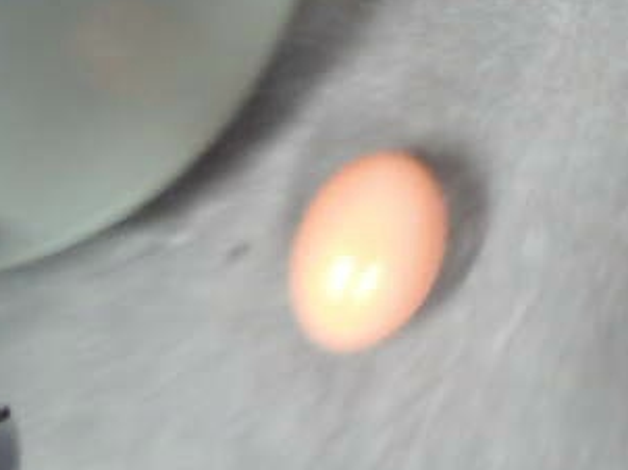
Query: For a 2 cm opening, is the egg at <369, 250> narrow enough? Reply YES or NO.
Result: NO
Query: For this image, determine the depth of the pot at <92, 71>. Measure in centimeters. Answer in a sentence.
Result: The camera sees the pot at <92, 71> at a depth of 23.0 cm.
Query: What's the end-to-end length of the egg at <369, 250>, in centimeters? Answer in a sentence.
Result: Lengthwise, the egg at <369, 250> comes in at around 6.2 cm.
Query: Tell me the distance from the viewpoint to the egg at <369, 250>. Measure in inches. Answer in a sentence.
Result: The egg at <369, 250> has a depth from the camera of 10.3 in.
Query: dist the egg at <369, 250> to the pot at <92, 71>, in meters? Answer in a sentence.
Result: A straight line from the egg at <369, 250> to the pot at <92, 71> would be 0.087 m long.
